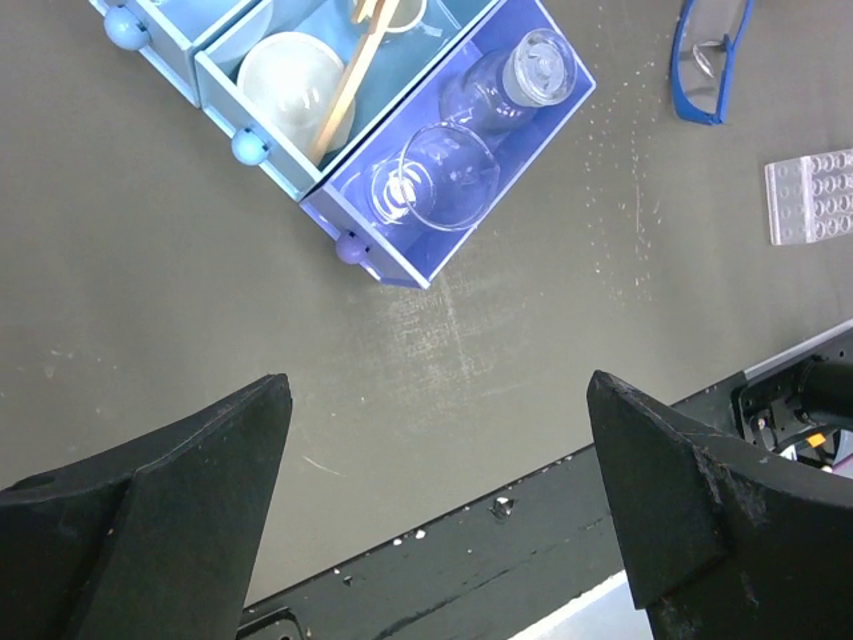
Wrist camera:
Operator: Sideways, where's the blue drawer box at (407, 56) compared to the fingertips? Report lengths in centimeters. Count right as positive.
Robot: -2.1
Operator: Checking alignment with the blue organizer at (407, 267): does the arm go left or right?
Robot: left
Operator: What's the left-right separation from the fingertips to the pale round dish at (291, 72)? Report lengths in centimeters. Positive means right.
Robot: -8.1
